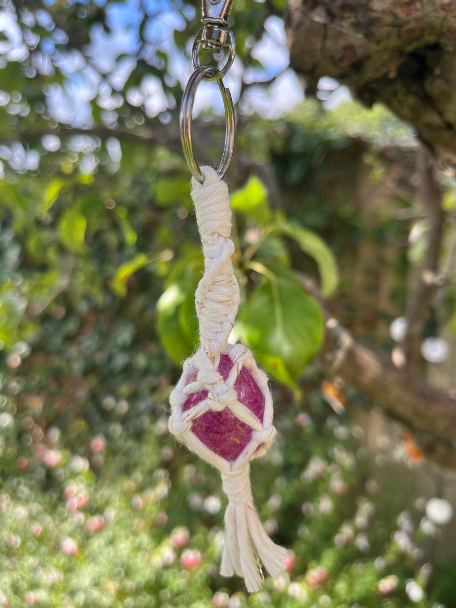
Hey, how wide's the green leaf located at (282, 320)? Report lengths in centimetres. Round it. 3 centimetres or so.
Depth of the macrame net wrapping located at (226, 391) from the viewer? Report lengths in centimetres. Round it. Close to 14 centimetres.
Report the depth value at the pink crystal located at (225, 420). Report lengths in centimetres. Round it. It's about 15 centimetres away.
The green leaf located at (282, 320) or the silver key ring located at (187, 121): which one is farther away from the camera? My answer is the green leaf.
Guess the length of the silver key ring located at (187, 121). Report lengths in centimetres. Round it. That's around 3 centimetres.
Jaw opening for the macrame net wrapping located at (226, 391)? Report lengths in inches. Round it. About 1 inch across.
